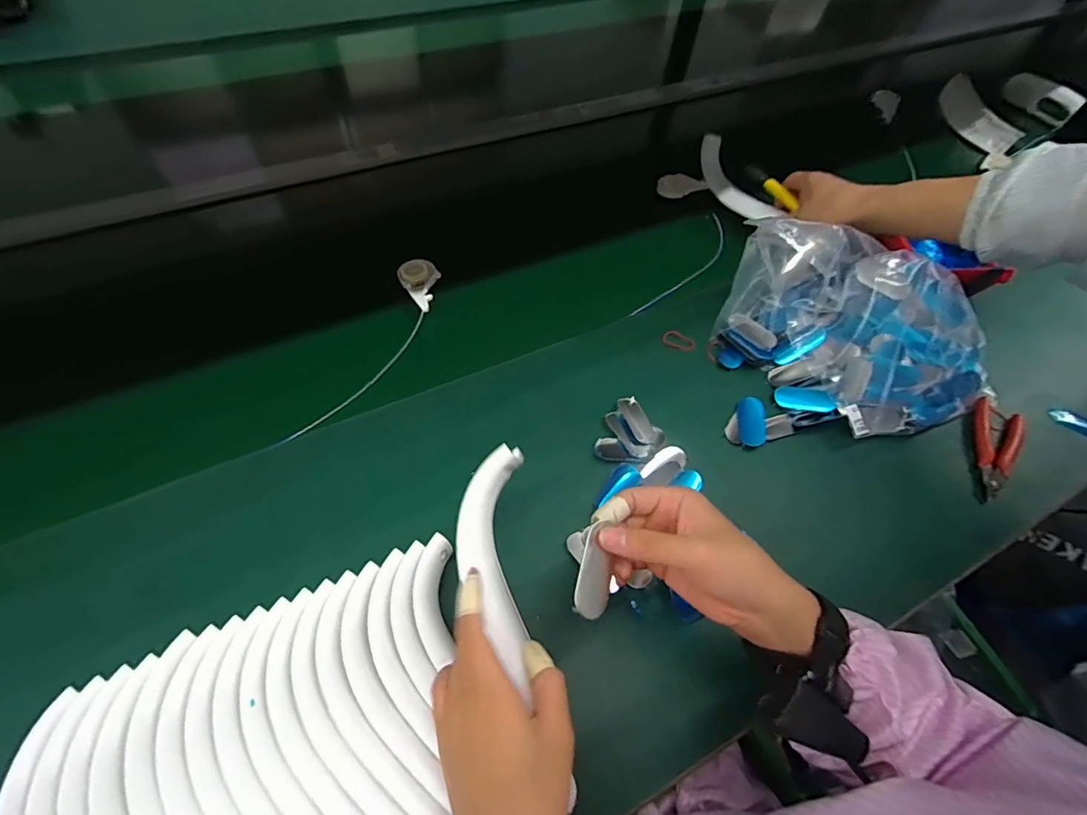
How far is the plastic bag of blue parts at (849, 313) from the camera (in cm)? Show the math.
Edges: (731, 287), (986, 387)
Real span across the line of sight ≈ 28.6 cm
Span in the image = √((986 − 731)² + (387 − 287)²) = 274 px
Focal length ≈ 500 px
Depth = focal length × real span / span in the image = 500 × 28.6 / 274 = 52.2 cm
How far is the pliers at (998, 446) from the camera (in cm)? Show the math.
Edges: (986, 394), (992, 498)
Real span across the line of sight ≈ 10.8 cm
Span in the image = √((992 − 986)² + (498 − 394)²) = 104 px
Depth = focal length × real span / span in the image = 500 × 10.8 / 104 = 51.9 cm
